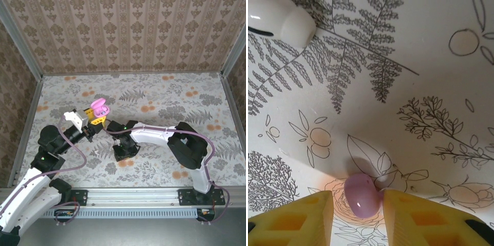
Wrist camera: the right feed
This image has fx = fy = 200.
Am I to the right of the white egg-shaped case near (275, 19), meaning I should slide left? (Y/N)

Y

